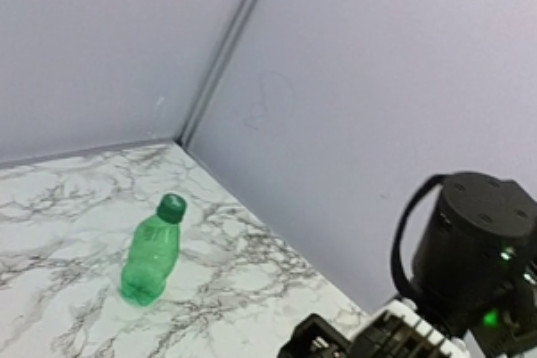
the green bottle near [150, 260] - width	0.057 m
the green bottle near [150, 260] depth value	0.451 m
